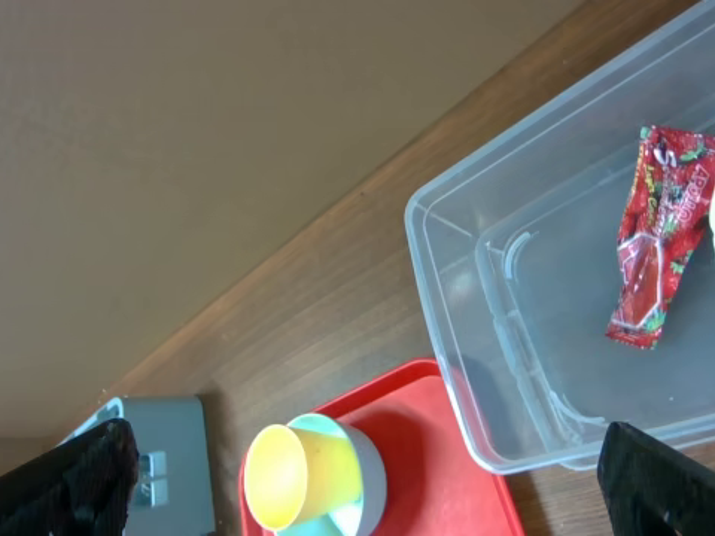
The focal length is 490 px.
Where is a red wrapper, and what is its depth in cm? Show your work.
Pixel: (681, 158)
Opposite edges: (627, 343), (693, 133)
Size in the image = √((693 − 627)² + (343 − 133)²) = 220 px
Physical size ≈ 13.4 cm
Distance = focal length × physical size / size in the image = 490 × 13.4 / 220 = 29.8 cm
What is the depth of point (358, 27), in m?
0.361
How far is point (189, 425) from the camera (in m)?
0.589
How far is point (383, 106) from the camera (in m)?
0.435
